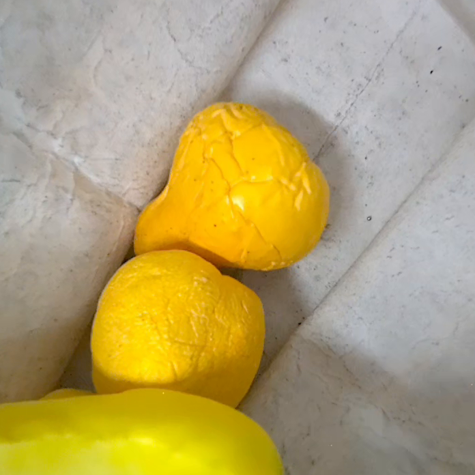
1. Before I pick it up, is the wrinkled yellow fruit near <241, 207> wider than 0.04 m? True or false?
True
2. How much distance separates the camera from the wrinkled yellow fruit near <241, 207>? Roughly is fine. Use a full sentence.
The distance between the lens and the wrinkled yellow fruit near <241, 207> is 16 cm.
